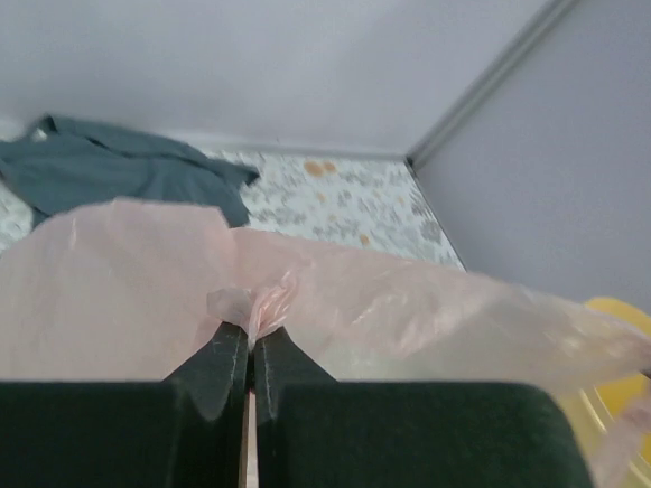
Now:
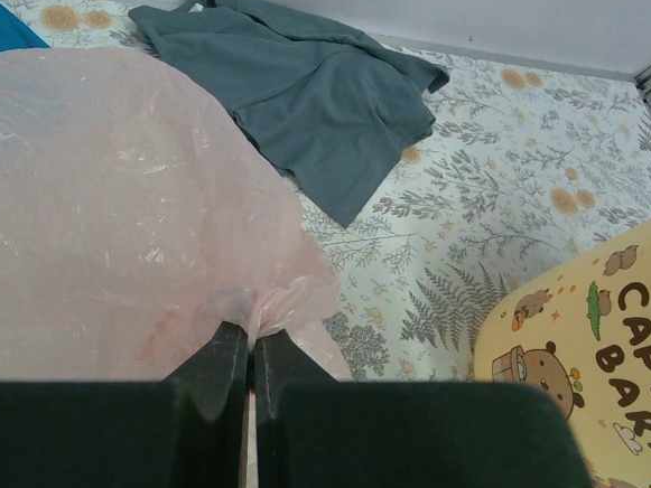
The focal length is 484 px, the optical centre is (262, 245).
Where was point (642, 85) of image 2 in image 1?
[411, 163]
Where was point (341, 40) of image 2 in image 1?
[167, 155]
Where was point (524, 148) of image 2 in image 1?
[327, 223]
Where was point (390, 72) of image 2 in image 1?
[210, 177]
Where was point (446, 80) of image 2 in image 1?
[258, 176]
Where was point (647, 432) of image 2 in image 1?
hidden
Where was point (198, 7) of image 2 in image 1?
[41, 134]
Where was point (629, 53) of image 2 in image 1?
[397, 139]
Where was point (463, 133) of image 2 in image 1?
[277, 217]
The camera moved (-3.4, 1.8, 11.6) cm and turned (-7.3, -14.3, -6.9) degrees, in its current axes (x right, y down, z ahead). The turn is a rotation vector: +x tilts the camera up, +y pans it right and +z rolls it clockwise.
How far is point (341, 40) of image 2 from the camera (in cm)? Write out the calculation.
Same point in image 1: (167, 155)
Lens distortion: small
Corrected for the turn = (167, 155) rotated by (7.3, 14.3, 6.9) degrees = (303, 87)
Shift in y = 87 − 40 = 47 px
Pixels from centre = 87 − 245 = -158 px
Depth = (focal length × move down − pixels from centre × move ahead) / shift = (484 × 1.8 − (-158) × 11.6) / 47 = (871.2 − (-1832.8)) / 47 = 2704 / 47 = 57.5 cm
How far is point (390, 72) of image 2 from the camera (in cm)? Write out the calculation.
Same point in image 1: (210, 177)
Lens distortion: small
Corrected for the turn = (210, 177) rotated by (7.3, 14.3, 6.9) degrees = (344, 113)
Shift in x = 344 − 390 = -46 px
Pixels from centre = 344 − 262 = 82 px
Depth = (focal length × move right − pixels from centre × move ahead) / shift = (484 × (-3.4) − 82 × 11.6) / (-46) = (-1645.6 − 951.2) / (-46) = -2596.8 / (-46) = 56.5 cm
